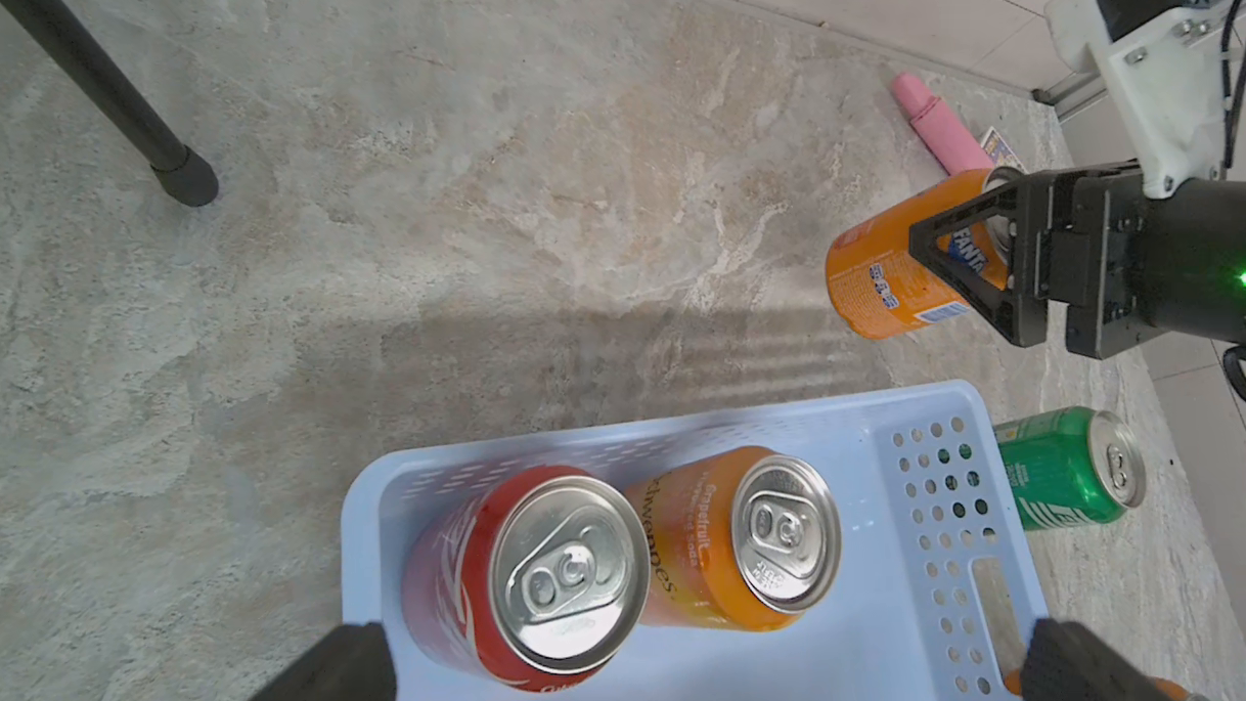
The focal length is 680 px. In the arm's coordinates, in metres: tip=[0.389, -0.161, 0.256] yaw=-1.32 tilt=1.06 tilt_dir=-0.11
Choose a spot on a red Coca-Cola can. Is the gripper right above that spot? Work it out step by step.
Red Coca-Cola can: at (526, 580)
Going straight down, the gripper lands at: (450, 646)
Error right in the picture ≈ 0.014 m
Error up in the picture ≈ 0.016 m
Picture right, in the arm's axes = (cos(yaw), sin(yaw)) = (cos(-1.32), sin(-1.32)) = (0.248, -0.969)
Picture up, in the arm's axes = (-sin(yaw), cos(yaw)) = (0.969, 0.248)
Move = error right × picture right + error up × picture up = 0.014 × (0.248, -0.969) + 0.016 × (0.969, 0.248) = (0.019, -0.010) m
New position = tip + move = (0.389, -0.161) + (0.019, -0.010) = (0.408, -0.171) m
Length of the move = √(0.019² + (-0.010)²) = 0.021 m
Lined up (within 0.02 m)? 0.021 ≥ 0.02, so no
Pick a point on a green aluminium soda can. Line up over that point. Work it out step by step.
Green aluminium soda can: at (1071, 452)
Going straight down, the gripper lands at: (450, 646)
Error right in the picture ≈ 0.324 m
Error up in the picture ≈ 0.089 m
Picture right, in the arm's axes = (cos(yaw), sin(yaw)) = (cos(-1.32), sin(-1.32)) = (0.248, -0.969)
Picture up, in the arm's axes = (-sin(yaw), cos(yaw)) = (0.969, 0.248)
Move = error right × picture right + error up × picture up = 0.324 × (0.248, -0.969) + 0.089 × (0.969, 0.248) = (0.167, -0.292) m
New position = tip + move = (0.389, -0.161) + (0.167, -0.292) = (0.556, -0.453) m
Length of the move = √(0.167² + (-0.292)²) = 0.336 m
Lined up before the move (within 0.02 m)? 0.336 ≥ 0.02, so no
